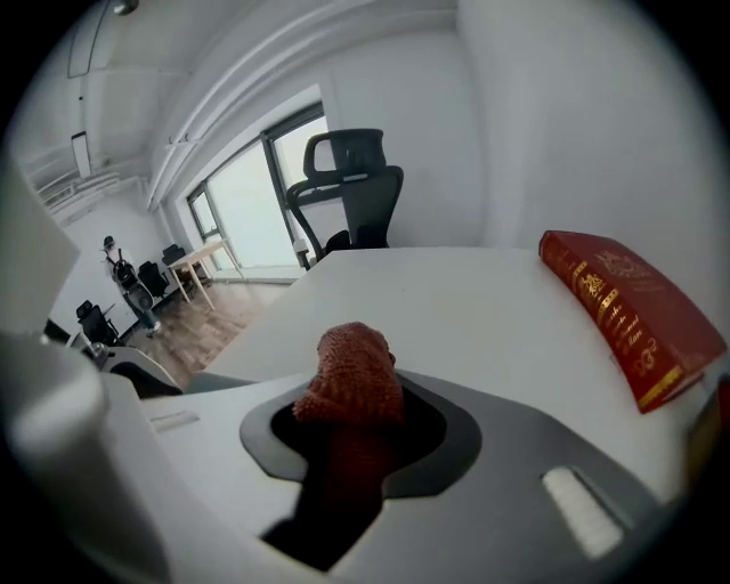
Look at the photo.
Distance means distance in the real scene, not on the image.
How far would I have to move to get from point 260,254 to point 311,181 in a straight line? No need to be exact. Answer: A string stretched from point 260,254 to point 311,181 would measure 2.45 m.
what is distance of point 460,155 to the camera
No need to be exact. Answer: From where the picture was taken, point 460,155 is about 0.87 m away.
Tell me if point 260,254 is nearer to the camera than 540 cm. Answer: Yep
